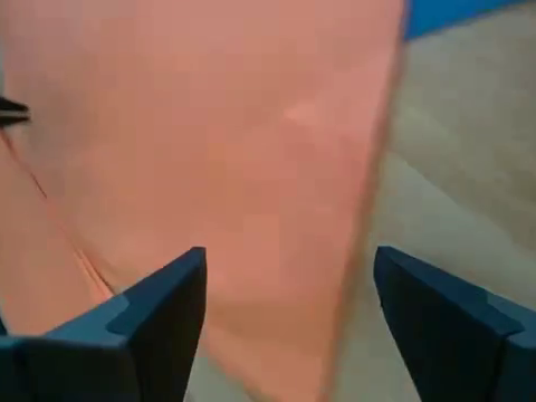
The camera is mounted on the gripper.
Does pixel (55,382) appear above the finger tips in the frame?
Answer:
No.
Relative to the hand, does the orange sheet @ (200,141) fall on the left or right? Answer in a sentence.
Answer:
The orange sheet @ (200,141) is positioned to the gripper's left.
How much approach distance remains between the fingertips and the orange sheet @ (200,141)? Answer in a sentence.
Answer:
Along the gripper's pointing direction, the orange sheet @ (200,141) lies ahead of the fingertips by 5.5cm.
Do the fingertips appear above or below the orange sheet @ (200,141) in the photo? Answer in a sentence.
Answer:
In the photo, the fingertips are below the orange sheet @ (200,141).
